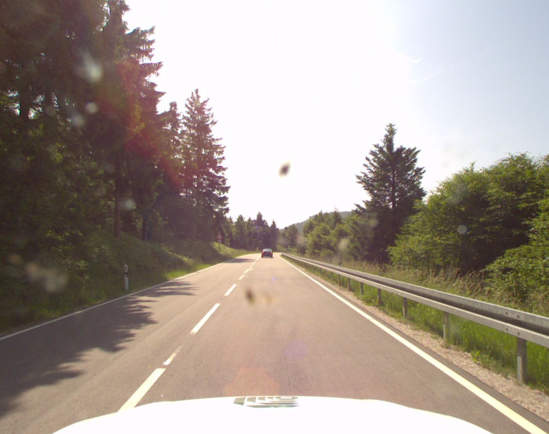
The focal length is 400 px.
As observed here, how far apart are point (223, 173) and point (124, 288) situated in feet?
174

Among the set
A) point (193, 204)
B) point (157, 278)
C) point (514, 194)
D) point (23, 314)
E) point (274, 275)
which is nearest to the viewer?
point (23, 314)

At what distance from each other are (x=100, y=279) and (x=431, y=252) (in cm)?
1780

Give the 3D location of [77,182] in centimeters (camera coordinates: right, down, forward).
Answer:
(-763, -130, 1516)

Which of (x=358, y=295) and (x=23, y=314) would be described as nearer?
(x=23, y=314)

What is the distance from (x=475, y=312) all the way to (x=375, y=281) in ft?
17.3

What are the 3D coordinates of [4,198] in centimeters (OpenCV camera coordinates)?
(-837, -56, 1202)

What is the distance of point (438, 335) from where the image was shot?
22.4 ft

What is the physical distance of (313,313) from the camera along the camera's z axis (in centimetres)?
899

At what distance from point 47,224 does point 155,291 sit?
436cm

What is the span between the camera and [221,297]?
473 inches

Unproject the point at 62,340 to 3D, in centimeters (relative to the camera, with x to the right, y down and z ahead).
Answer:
(-368, 212, 660)

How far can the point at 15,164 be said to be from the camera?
1137cm

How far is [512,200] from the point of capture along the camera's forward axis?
18721 mm

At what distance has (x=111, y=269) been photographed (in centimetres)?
1950

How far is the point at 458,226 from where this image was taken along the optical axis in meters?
19.2

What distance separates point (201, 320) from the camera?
8.14 m

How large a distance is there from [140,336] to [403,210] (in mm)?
30012

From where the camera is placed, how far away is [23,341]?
21.8ft

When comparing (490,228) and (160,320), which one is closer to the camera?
(160,320)

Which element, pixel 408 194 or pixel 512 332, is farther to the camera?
pixel 408 194

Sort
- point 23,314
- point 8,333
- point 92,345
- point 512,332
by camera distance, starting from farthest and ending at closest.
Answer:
point 23,314, point 8,333, point 92,345, point 512,332

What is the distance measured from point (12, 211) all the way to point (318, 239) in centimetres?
4915
